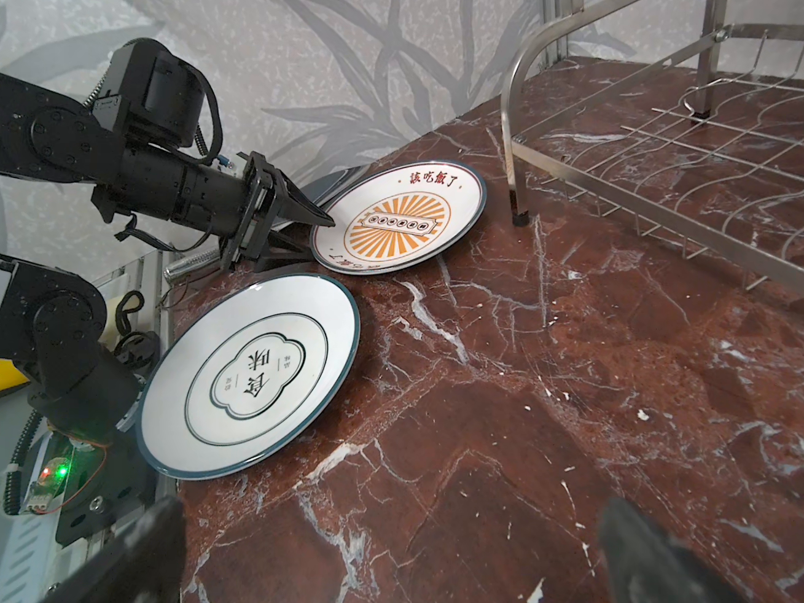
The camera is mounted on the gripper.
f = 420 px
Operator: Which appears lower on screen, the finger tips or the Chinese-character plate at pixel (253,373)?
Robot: The finger tips.
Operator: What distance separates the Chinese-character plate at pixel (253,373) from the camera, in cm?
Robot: 36.8 cm.
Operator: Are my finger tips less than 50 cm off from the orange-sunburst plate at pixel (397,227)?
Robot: Yep.
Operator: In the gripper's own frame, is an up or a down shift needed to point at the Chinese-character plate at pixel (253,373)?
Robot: Down.
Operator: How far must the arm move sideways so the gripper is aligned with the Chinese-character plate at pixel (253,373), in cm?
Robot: 11.5 cm left.
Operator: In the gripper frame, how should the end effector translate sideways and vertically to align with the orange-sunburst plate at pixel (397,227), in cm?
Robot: 1.6 cm right and 7.5 cm down.
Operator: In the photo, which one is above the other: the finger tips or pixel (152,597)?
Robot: The finger tips.
